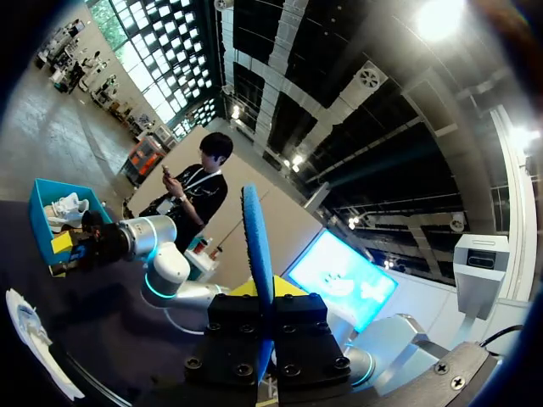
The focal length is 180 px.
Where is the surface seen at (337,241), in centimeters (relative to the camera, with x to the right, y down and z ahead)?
(70.9, 35.2, 178.0)

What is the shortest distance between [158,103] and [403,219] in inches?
439.23

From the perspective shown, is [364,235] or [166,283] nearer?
[166,283]

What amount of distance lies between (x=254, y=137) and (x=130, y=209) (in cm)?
716.3

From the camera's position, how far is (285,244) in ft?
6.782

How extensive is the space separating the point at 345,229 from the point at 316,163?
3.588 meters

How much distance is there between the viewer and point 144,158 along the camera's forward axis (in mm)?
3224

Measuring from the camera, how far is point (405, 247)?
20.217 ft

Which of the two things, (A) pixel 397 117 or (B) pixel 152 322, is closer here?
(B) pixel 152 322

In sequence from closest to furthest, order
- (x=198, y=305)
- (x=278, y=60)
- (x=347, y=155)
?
1. (x=198, y=305)
2. (x=278, y=60)
3. (x=347, y=155)

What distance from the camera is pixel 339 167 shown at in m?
6.179

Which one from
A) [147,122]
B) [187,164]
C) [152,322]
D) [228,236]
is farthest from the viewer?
[147,122]

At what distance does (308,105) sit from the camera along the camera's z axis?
464.8 centimetres

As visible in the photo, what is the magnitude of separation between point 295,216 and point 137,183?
139.32 inches

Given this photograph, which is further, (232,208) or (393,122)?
(393,122)

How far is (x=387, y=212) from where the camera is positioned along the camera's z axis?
19.422 feet

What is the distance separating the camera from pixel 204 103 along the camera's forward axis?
7.236m

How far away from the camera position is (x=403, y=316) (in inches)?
13.68

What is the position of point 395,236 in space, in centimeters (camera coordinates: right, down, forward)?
(543.0, 122.0, 631.0)

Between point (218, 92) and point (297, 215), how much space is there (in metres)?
8.363

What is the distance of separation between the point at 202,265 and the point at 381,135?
4.976 meters

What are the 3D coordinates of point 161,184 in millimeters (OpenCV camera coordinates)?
(-1557, -338, 2230)

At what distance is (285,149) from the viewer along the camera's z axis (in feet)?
24.830
